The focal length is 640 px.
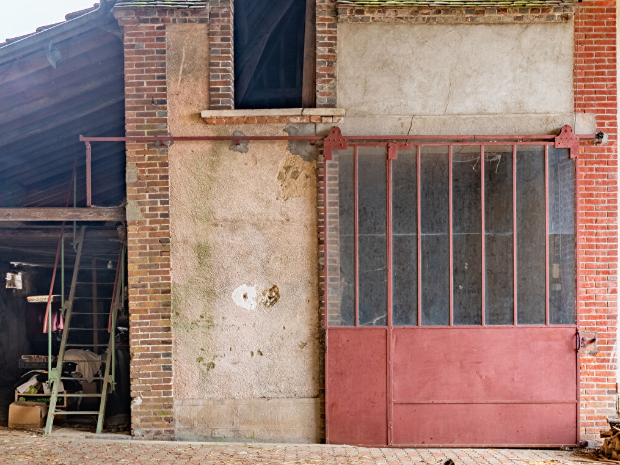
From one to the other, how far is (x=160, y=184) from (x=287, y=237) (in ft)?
5.39

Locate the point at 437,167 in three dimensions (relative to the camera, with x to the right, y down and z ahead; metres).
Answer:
(1.52, -0.76, 7.58)

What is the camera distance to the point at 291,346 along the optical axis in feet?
24.7

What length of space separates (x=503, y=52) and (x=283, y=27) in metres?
2.77

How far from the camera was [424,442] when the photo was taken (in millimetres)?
7335

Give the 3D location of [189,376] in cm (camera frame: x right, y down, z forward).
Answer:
(-144, 172, 760)

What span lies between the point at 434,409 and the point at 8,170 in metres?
7.64

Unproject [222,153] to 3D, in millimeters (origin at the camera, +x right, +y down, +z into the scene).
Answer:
(-1038, -942, 7750)

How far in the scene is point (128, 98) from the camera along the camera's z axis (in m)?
7.85

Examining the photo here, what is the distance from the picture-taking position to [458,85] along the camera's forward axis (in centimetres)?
766

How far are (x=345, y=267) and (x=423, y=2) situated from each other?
326cm

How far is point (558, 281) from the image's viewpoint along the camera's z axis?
24.3ft

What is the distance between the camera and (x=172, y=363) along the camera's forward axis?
760 centimetres

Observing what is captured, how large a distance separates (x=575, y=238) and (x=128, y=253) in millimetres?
5303

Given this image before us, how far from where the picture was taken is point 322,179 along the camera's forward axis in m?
7.61

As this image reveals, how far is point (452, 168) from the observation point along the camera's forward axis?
7560mm

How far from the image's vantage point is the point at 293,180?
7684mm

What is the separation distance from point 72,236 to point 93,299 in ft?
3.27
